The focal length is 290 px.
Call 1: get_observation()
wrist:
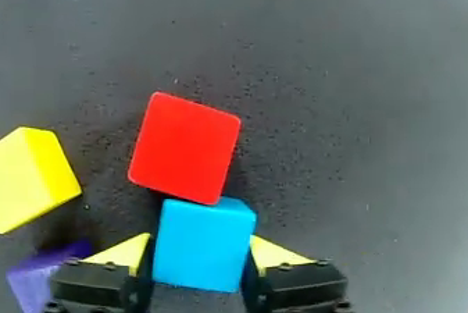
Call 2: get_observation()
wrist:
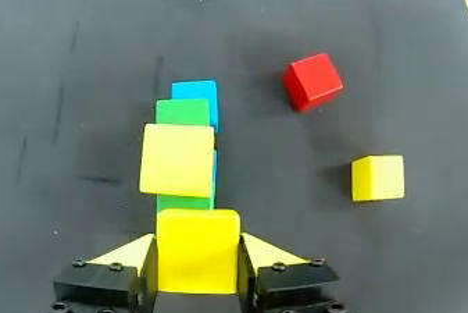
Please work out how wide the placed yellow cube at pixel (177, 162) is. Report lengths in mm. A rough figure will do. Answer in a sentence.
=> It's about 30 millimeters across.
